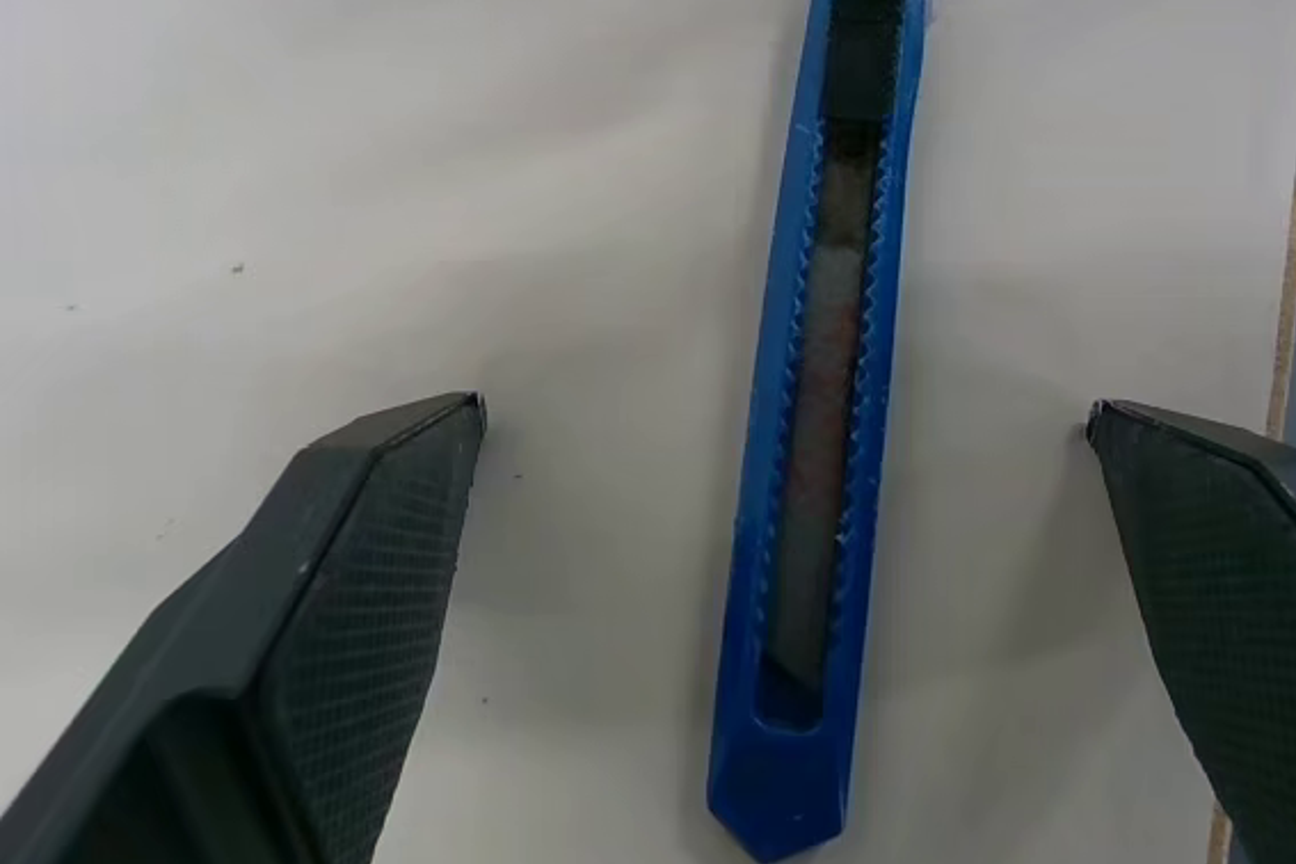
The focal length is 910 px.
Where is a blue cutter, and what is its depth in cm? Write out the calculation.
Location: (826, 346)
Edge pixels: (756, 367), (887, 381)
Size in the image = √((887 - 756)² + (381 - 367)²) = 132 px
True size ≈ 1.4 cm
Depth = focal length × true size / size in the image = 910 × 1.4 / 132 = 9.7 cm
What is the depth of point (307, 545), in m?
0.07
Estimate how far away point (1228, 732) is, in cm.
7.4
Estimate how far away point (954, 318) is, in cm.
10.5
